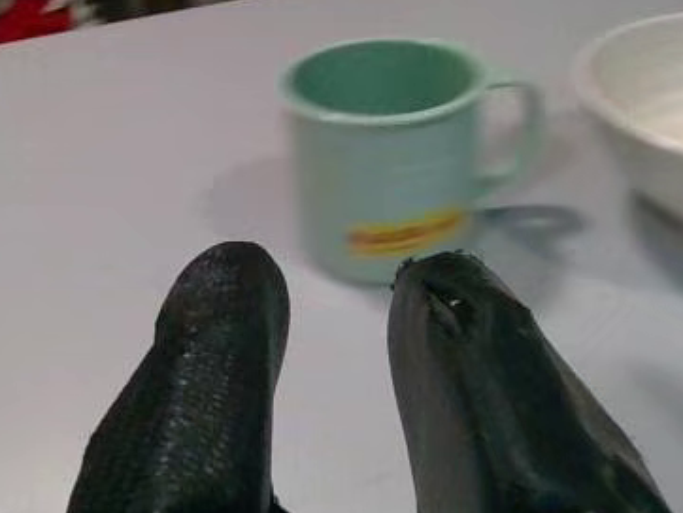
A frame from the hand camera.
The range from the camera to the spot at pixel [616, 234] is 34.8 centimetres.
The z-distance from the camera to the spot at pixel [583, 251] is 34.0 centimetres.
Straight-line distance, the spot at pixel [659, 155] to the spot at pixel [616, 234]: 6.5 centimetres.
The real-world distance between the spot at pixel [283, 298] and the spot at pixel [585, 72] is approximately 27.2 centimetres.
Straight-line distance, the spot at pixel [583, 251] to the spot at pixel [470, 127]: 8.4 centimetres.
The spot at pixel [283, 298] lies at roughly 9.6 centimetres from the camera.
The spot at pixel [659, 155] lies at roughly 28.9 centimetres from the camera.
